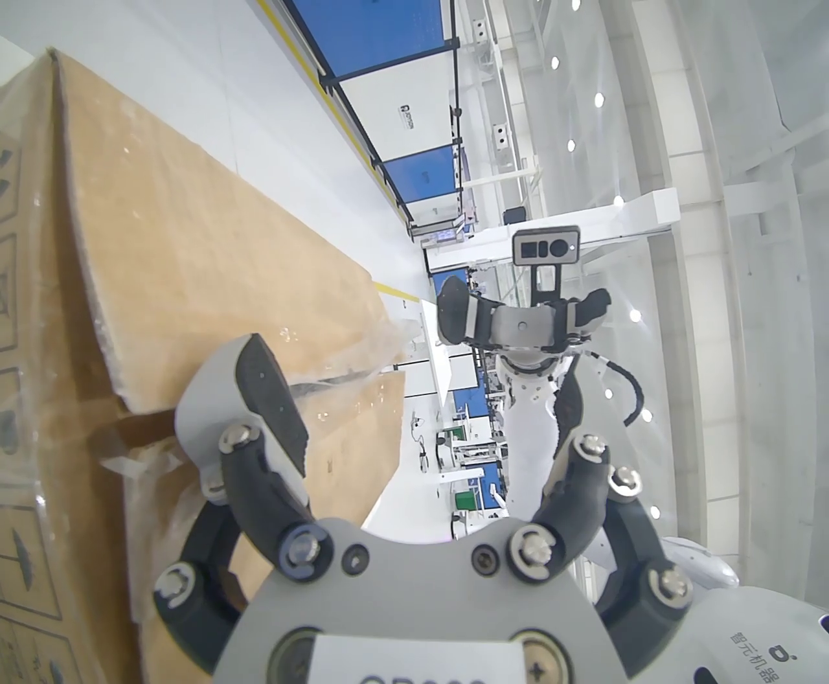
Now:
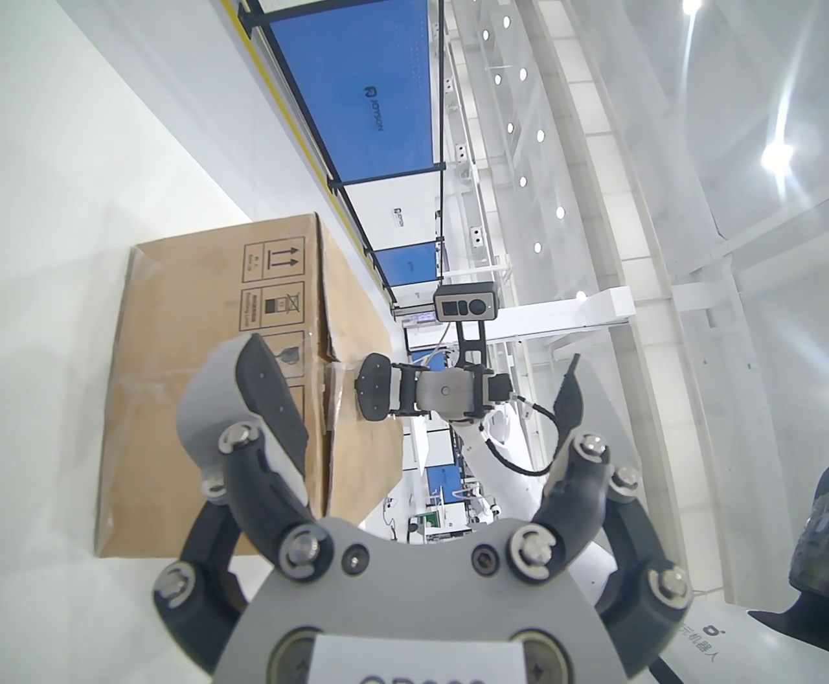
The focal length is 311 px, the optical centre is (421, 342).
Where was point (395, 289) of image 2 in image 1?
[410, 205]
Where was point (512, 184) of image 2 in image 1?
[542, 67]
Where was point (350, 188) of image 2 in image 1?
[347, 84]
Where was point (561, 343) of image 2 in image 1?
[592, 256]
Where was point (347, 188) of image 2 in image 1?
[343, 84]
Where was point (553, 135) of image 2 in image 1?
[592, 2]
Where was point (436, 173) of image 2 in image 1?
[449, 55]
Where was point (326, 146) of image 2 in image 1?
[311, 31]
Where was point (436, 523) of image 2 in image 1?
[463, 437]
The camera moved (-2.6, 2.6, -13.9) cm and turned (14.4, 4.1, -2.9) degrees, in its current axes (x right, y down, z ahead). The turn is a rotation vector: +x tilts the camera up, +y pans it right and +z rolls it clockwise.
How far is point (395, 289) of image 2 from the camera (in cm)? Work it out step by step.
Same point in image 1: (410, 205)
Lens distortion: small
Without the rotation = (410, 205) rotated by (-14.4, -4.1, 2.9) degrees = (394, 289)
Disparity in x = 394 - 395 = -1 px, too small to triangulate
Depth ≈ 493.2 cm
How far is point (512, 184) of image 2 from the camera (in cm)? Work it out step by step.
Same point in image 1: (542, 67)
Lens distortion: too large to triangulate
Depth ≈ 679.9 cm
